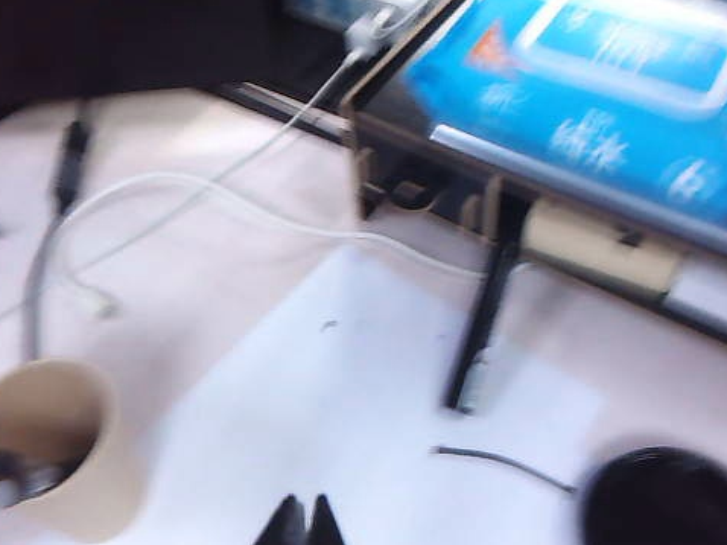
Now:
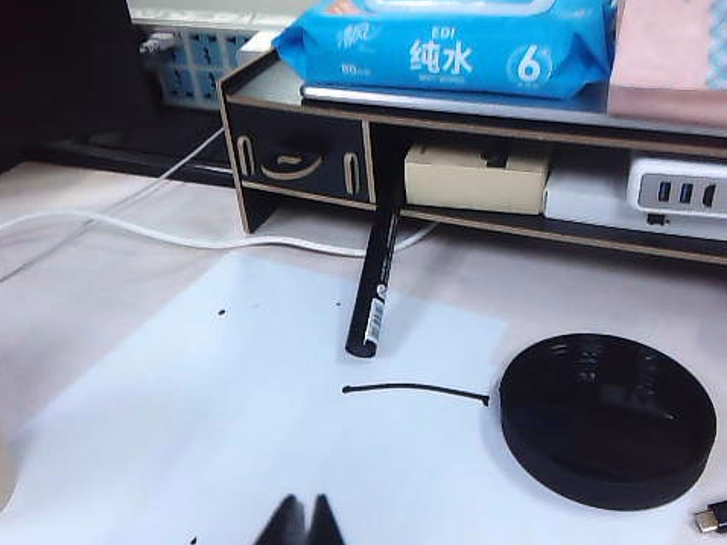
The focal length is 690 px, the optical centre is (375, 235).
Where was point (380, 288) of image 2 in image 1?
[485, 351]
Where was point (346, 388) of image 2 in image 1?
[434, 448]
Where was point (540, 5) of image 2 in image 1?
[718, 97]
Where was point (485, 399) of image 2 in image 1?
[568, 491]
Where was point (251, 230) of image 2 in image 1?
[365, 217]
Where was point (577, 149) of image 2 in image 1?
hidden
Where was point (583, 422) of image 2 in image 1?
out of view
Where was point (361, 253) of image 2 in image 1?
[470, 275]
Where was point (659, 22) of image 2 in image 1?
out of view
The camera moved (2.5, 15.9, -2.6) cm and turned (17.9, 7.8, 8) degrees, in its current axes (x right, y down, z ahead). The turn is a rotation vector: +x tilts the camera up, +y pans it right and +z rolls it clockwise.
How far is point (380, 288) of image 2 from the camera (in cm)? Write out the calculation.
In image 1: (485, 351)
Lens distortion: small
Without the rotation = (485, 351) rotated by (-17.9, -7.8, -8) degrees = (429, 577)
Shift in y = 577 - 288 = 289 px
Pixels from centre = 577 - 235 = 342 px
Depth = (focal length · move down - pixels from centre · move ahead) / shift = (690 · 15.9 - 342 · (-2.6)) / 289 = (10971 - (-889.2)) / 289 = 11860.2 / 289 = 41.0 cm
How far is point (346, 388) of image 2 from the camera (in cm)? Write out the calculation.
In image 1: (434, 448)
Lens distortion: small
Without the rotation = (434, 448) rotated by (-17.9, -7.8, -8) degrees = (392, 711)
Shift in y = 711 - 388 = 323 px
Pixels from centre = 711 - 235 = 476 px
Depth = (focal length · move down - pixels from centre · move ahead) / shift = (690 · 15.9 - 476 · (-2.6)) / 323 = (10971 - (-1237.6)) / 323 = 12208.6 / 323 = 37.8 cm
